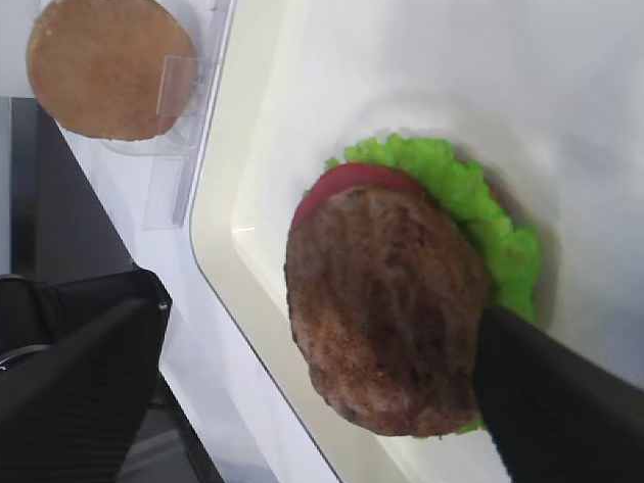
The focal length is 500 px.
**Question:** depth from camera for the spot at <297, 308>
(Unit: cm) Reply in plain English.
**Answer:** From the lens, the spot at <297, 308> is about 18.3 centimetres away.

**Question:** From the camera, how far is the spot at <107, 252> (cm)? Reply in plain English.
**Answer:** The z-distance from the camera to the spot at <107, 252> is 54.5 centimetres.

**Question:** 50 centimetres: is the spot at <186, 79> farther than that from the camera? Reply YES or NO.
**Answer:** NO.

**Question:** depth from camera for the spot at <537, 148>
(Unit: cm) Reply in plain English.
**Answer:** The z-distance from the camera to the spot at <537, 148> is 16.4 centimetres.

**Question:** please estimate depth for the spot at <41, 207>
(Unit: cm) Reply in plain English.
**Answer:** The camera's distance to the spot at <41, 207> comes out to 77.3 centimetres.

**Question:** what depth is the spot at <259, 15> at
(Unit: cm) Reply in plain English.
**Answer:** In camera coordinates, the spot at <259, 15> has a depth of 25.0 centimetres.

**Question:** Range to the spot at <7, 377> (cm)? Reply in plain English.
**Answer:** Seen from the camera, the spot at <7, 377> lies at a depth of 8.2 centimetres.

